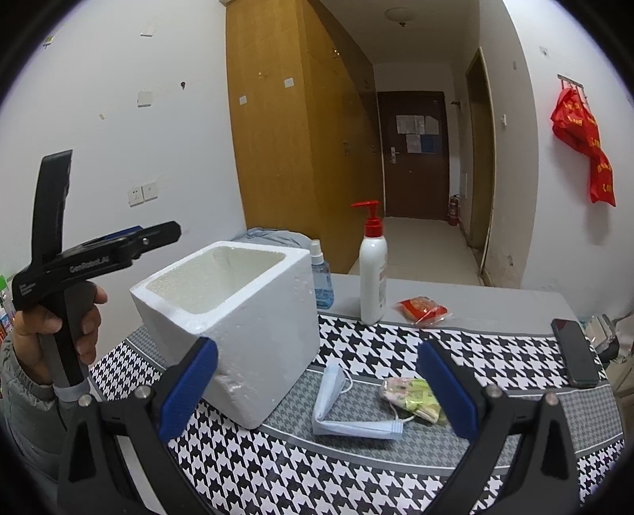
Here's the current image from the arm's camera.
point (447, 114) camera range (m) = 2.7
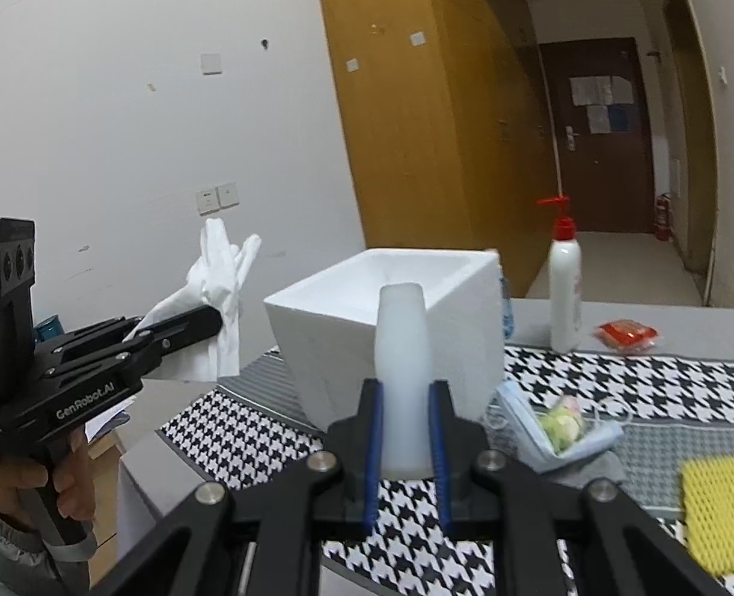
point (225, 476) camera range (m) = 0.4
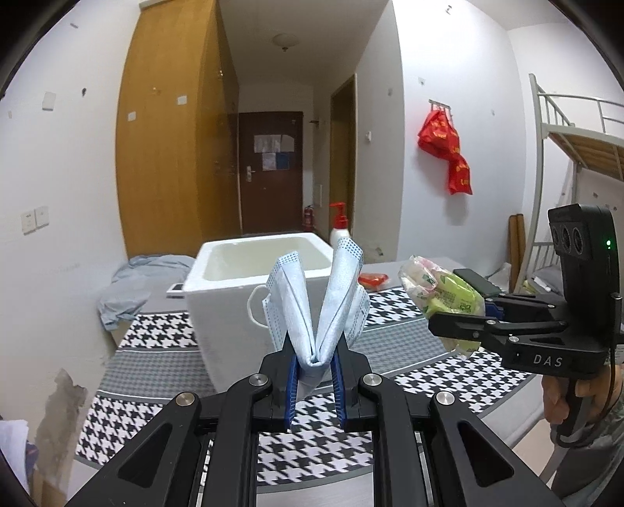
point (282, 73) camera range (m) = 2.6
